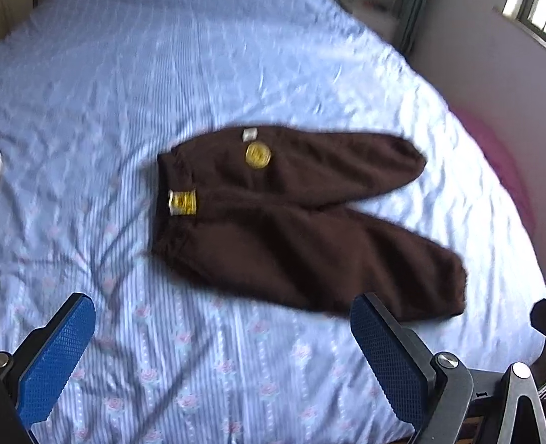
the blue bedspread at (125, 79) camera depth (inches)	25
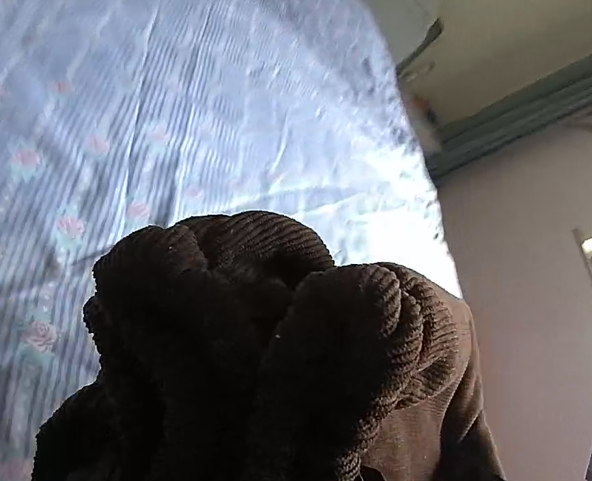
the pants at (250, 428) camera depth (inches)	3
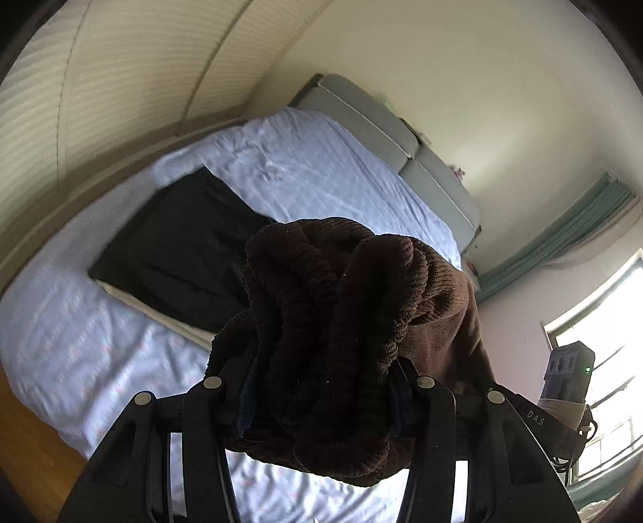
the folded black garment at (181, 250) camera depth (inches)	14
